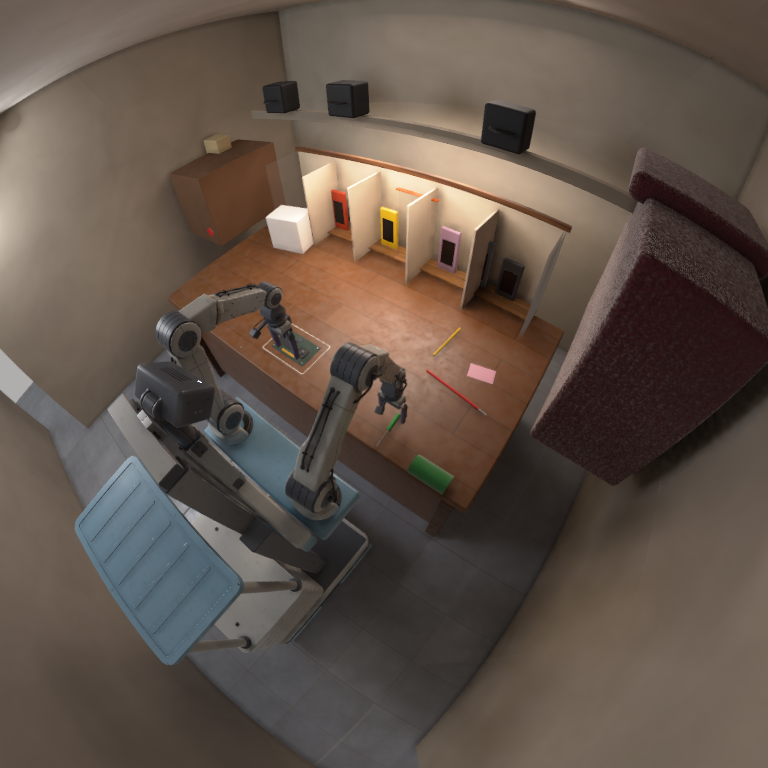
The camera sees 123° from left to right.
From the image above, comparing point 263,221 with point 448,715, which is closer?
point 448,715

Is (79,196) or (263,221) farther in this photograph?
(263,221)

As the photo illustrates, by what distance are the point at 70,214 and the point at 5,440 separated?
1437mm

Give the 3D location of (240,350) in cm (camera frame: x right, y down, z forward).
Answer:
(-64.5, -15.1, 152.1)

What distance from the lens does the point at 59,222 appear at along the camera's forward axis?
1.320m

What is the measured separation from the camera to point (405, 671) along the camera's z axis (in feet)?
4.483

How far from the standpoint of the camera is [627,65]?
0.886 m

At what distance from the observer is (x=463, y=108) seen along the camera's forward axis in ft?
5.205

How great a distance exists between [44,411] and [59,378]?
0.999m

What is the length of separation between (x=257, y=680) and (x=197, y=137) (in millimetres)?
3272

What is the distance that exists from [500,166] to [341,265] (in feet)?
3.640

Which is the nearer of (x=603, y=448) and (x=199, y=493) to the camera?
(x=199, y=493)

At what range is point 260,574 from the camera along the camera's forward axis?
1.118 metres

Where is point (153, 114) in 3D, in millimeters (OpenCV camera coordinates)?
(-1412, -1651, 1428)

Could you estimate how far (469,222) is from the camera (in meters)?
1.518

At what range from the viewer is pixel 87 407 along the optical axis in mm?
2062

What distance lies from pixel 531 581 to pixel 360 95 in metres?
2.561

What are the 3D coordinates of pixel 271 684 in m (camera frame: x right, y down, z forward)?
(-0.572, 1.528, 1.308)

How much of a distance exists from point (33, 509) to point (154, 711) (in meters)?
1.228

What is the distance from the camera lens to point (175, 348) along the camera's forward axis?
69.8cm

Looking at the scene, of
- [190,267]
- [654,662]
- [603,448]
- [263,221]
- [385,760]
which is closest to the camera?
[654,662]

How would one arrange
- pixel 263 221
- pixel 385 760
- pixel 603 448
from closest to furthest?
pixel 603 448 < pixel 385 760 < pixel 263 221

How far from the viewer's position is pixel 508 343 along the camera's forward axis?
151.1 centimetres
